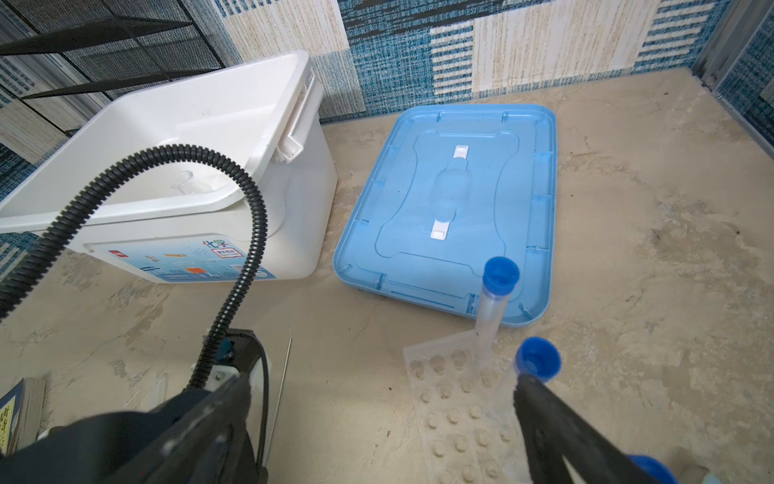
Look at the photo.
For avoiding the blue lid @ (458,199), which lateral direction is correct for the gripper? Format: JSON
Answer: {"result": "left"}
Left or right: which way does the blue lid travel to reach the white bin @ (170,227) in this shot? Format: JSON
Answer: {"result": "left"}
